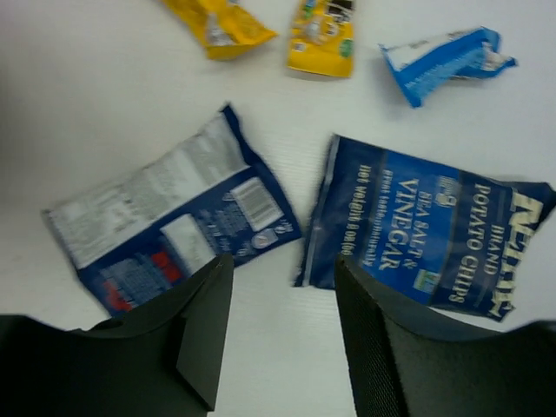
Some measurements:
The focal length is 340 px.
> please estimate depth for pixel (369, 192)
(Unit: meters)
Roughly 0.30 meters from the viewpoint.
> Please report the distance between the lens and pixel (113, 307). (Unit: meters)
I'd estimate 0.27 meters.
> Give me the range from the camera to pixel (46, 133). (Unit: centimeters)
It's roughly 30 centimeters from the lens.
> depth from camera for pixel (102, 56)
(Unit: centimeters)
About 31 centimeters.
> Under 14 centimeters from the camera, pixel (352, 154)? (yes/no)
no
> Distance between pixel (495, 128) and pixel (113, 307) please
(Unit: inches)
15 inches or so.
